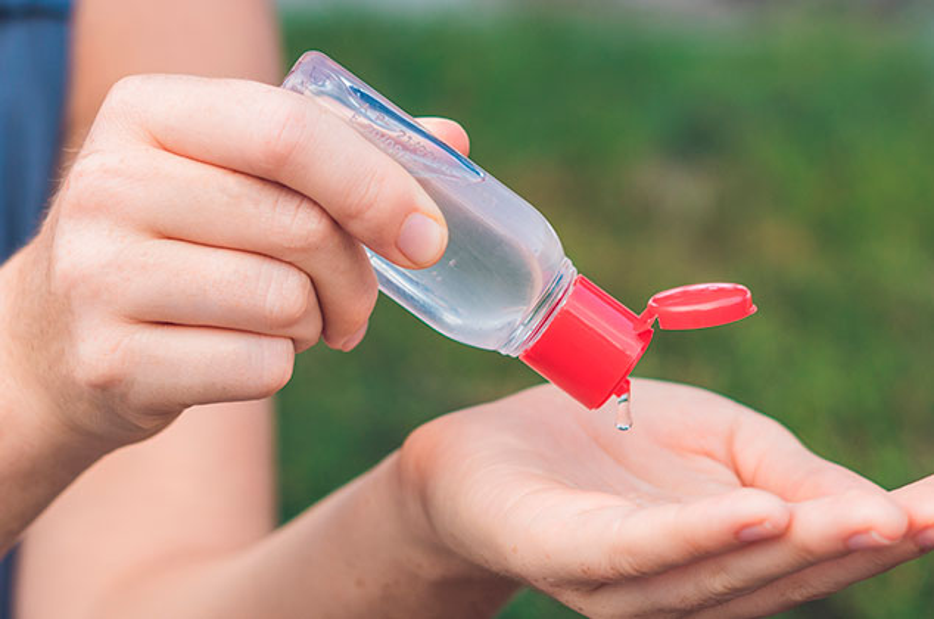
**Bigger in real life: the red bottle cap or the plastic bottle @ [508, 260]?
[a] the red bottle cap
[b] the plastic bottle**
[b] the plastic bottle

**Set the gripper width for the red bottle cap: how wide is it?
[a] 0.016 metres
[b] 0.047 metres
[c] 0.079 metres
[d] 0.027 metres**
[d] 0.027 metres

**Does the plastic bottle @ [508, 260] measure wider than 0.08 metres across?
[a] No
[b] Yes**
[a] No

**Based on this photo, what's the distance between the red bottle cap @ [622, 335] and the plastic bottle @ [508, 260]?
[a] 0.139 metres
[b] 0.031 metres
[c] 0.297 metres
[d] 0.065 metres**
[b] 0.031 metres

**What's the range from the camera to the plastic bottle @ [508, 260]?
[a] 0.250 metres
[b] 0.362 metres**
[b] 0.362 metres

